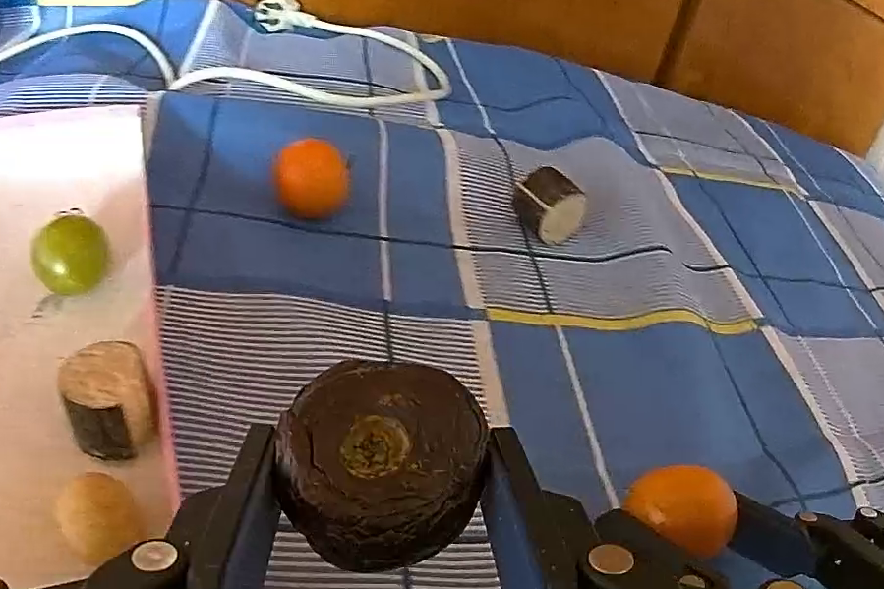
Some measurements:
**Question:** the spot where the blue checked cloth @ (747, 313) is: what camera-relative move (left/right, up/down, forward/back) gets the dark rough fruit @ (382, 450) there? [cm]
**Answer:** right: 21 centimeters, then up: 1 centimeter, then forward: 19 centimeters

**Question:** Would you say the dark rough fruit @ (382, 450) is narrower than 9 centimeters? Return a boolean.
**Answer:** true

